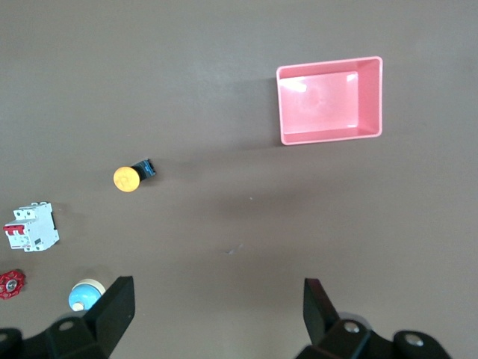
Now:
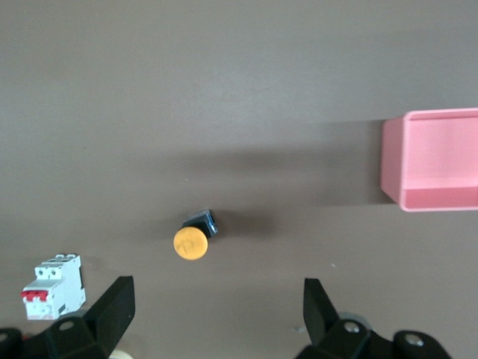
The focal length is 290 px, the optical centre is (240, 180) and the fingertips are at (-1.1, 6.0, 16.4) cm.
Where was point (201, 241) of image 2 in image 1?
[134, 177]
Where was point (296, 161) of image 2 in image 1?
[212, 115]
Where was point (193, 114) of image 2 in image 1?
[128, 81]
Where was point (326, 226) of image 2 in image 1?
[241, 167]
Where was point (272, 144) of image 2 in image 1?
[192, 102]
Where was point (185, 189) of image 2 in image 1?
[128, 143]
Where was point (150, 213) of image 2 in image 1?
[102, 164]
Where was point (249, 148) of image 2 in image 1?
[175, 107]
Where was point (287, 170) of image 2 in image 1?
[206, 122]
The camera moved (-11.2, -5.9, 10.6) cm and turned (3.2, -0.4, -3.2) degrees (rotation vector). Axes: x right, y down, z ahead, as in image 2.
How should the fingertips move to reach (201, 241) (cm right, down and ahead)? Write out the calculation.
Same point in image 1: (134, 177)
Lens distortion: small
With the camera's turn undone = (134, 177) rotated by (-3.2, 0.4, 3.2) degrees = (136, 187)
Shift in x = 136 - 201 = -65 px
Pixels from centre = 136 - 240 = -104 px
Depth = (focal length * move right - pixels from centre * move ahead) / shift = (290 * (-11.2) - (-104) * 10.6) / (-65) = (-3248 - (-1102.4)) / (-65) = -2145.6 / (-65) = 33.0 cm
Right of the camera = (x - centre x) * depth / focal length = (201 - 240) * 33.0 / 290 = -4.4 cm
Down from the camera = (y - centre y) * depth / focal length = (241 - 180) * 33.0 / 290 = 6.9 cm
From the fingertips = (right, down, depth) - fingertips = (-4.4, 6.9, 33.0) - (-1.1, 6.0, 16.4) = (-3.3, 0.9, 16.6) cm
Is that point where the fingertips would close? no
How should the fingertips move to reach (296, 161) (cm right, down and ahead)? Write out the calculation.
Same point in image 1: (212, 115)
Lens distortion: small
With the camera's turn undone = (212, 115) rotated by (-3.2, 0.4, 3.2) degrees = (218, 130)
Shift in x = 218 - 296 = -78 px
Pixels from centre = 218 - 240 = -22 px
Depth = (focal length * move right - pixels from centre * move ahead) / shift = (290 * (-11.2) - (-22) * 10.6) / (-78) = (-3248 - (-233.2)) / (-78) = -3014.8 / (-78) = 38.7 cm
Right of the camera = (x - centre x) * depth / focal length = (296 - 240) * 38.7 / 290 = 7.5 cm
Down from the camera = (y - centre y) * depth / focal length = (161 - 180) * 38.7 / 290 = -2.5 cm
From the fingertips = (right, down, depth) - fingertips = (7.5, -2.5, 38.7) - (-1.1, 6.0, 16.4) = (8.6, -8.5, 22.3) cm
Is that point where the fingertips would close? no
